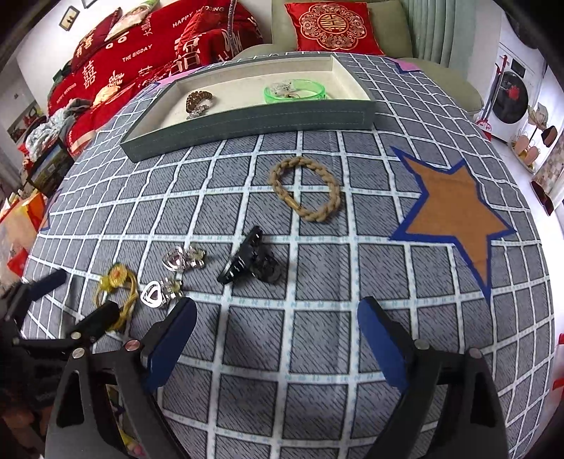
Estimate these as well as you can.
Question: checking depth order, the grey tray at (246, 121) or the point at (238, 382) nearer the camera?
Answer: the point at (238, 382)

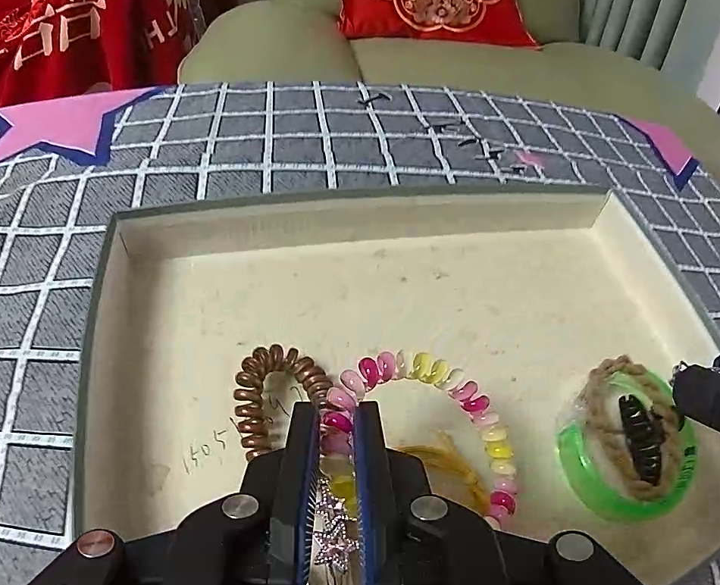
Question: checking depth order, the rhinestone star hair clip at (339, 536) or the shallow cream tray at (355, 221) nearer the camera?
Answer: the rhinestone star hair clip

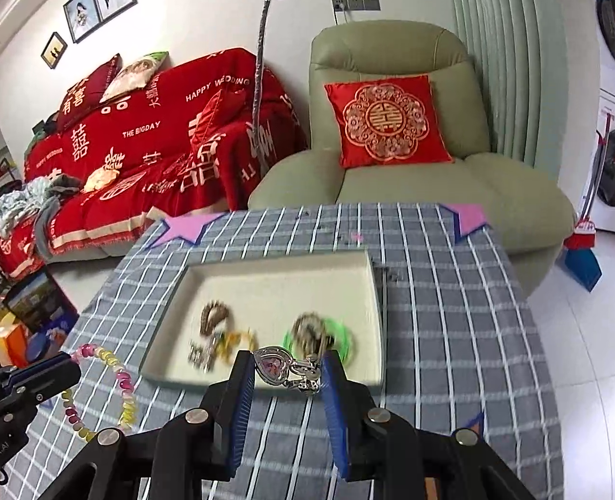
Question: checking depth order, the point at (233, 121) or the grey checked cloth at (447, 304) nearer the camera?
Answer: the grey checked cloth at (447, 304)

